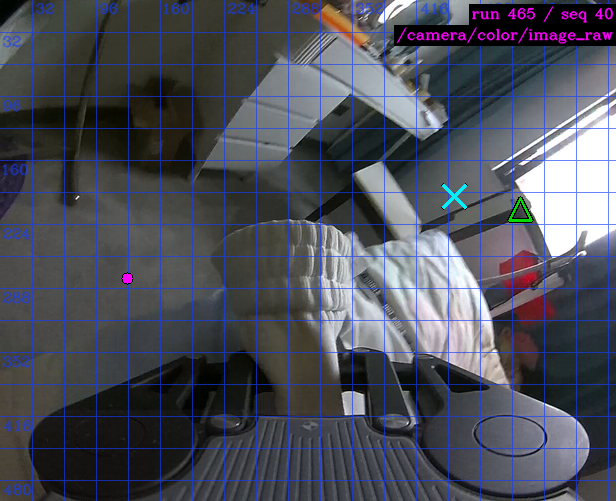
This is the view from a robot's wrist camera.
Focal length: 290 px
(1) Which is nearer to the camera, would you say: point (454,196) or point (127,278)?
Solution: Between point (454,196) and point (127,278), the one closer to the camera is point (127,278).
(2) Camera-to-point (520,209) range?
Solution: The scene depth at point (520,209) is 83.8 centimetres.
